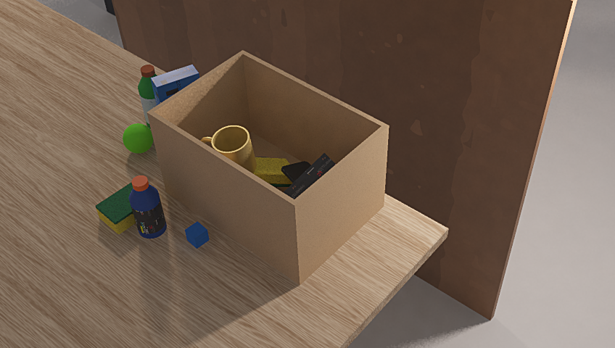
Tell me: the bottle at (147,208) or the spot at pixel (336,59), which is nearer the camera?
Options: the bottle at (147,208) | the spot at pixel (336,59)
the bottle at (147,208)

How far is the mug at (233,142) away from the cube at (196,235)?
Options: 0.90 meters | 0.42 meters | 0.09 meters | 0.19 meters
0.19 meters

The mug at (233,142) or the spot at pixel (478,73): which one is nearer the camera?
Options: the mug at (233,142) | the spot at pixel (478,73)
the mug at (233,142)

Quick check: how far is the spot at pixel (349,212) from the ball at (138,138)?
Options: 0.51 meters | 0.32 meters
0.51 meters

Camera distance of the spot at pixel (298,225)?
Options: 0.42 meters | 0.72 meters | 1.25 meters
1.25 meters

Find the distance between the ball at (138,138) and the camera.
Options: 4.13 meters | 1.59 meters | 0.98 meters | 2.56 meters
1.59 meters

whether the cube at (196,235) is farther from the viewer than the spot at pixel (166,59)
Options: No | Yes
No

From where this photo was taken, how far away is the spot at pixel (575,219)?
Options: 2.41 meters | 5.04 meters | 10.52 meters
2.41 meters

